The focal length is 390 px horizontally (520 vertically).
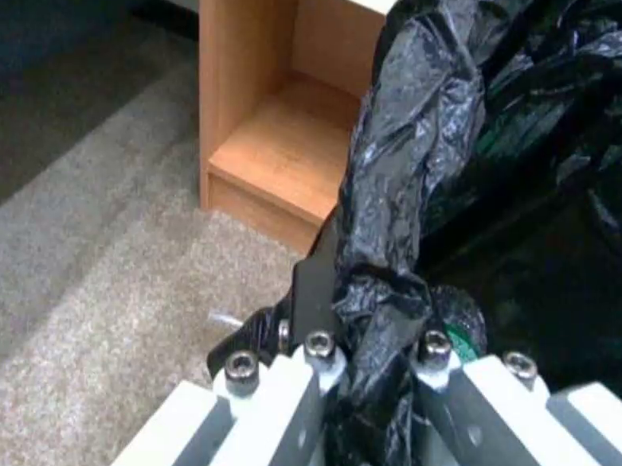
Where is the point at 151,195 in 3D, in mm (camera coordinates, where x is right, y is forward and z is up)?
(-241, 592, 43)

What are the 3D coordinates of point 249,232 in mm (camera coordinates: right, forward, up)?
(-91, 583, 0)

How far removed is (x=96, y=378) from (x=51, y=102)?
1.498 feet

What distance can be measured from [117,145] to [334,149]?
1.174 feet

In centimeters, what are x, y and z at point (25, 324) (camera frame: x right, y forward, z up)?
(-32.2, 43.5, -7.8)

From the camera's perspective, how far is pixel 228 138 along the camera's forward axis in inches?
23.02

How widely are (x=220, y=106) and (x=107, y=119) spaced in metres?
0.279

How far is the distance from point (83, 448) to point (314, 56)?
604 millimetres

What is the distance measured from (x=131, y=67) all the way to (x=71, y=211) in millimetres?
341

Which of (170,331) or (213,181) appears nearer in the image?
(170,331)

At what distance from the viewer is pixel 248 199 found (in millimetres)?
567

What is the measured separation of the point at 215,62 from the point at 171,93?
325mm

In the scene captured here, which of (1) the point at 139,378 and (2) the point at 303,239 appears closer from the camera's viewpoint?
(1) the point at 139,378

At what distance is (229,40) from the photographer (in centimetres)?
50.4

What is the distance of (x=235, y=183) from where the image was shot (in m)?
0.548

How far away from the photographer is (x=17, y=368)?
15.93 inches

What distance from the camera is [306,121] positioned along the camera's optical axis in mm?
658

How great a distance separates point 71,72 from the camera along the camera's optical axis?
753 mm

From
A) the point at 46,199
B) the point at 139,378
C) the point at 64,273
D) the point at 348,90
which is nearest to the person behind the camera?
the point at 139,378

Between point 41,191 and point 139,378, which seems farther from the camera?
point 41,191

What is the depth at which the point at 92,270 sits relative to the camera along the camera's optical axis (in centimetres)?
49.4

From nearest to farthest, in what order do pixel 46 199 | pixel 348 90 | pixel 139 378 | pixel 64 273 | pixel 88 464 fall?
pixel 88 464 < pixel 139 378 < pixel 64 273 < pixel 46 199 < pixel 348 90

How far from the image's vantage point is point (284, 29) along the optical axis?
677mm
